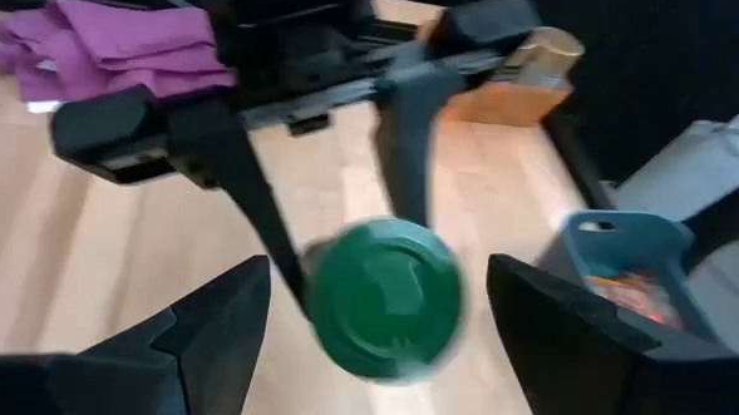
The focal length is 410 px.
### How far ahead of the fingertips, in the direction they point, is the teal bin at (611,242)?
26.4 centimeters

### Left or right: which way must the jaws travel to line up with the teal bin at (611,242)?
right

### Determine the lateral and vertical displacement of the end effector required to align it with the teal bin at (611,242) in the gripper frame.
25.9 centimeters to the right / 12.3 centimeters down

